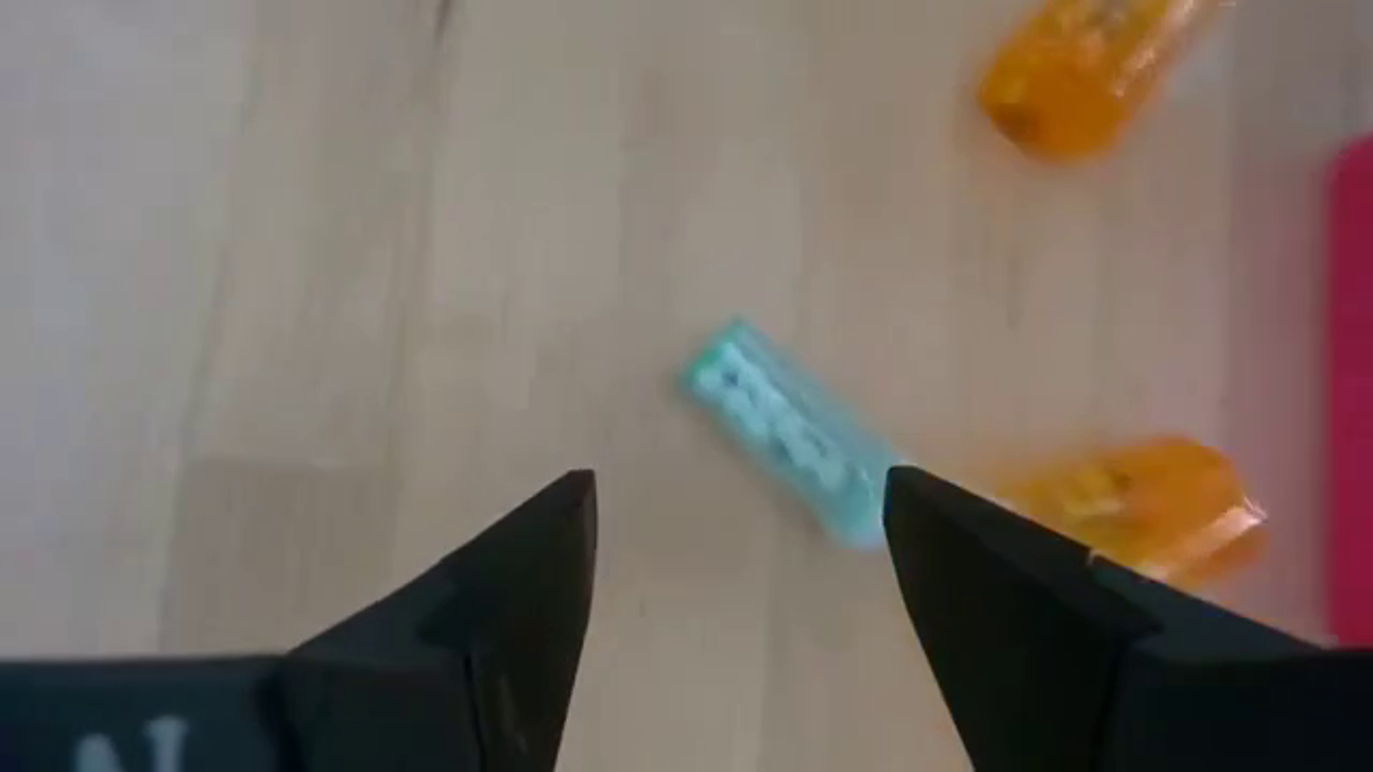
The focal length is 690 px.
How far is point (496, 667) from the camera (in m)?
0.064
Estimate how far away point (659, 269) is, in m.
0.184
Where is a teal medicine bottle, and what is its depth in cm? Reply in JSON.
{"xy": [784, 438], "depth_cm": 17.8}
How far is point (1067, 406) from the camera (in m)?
0.206
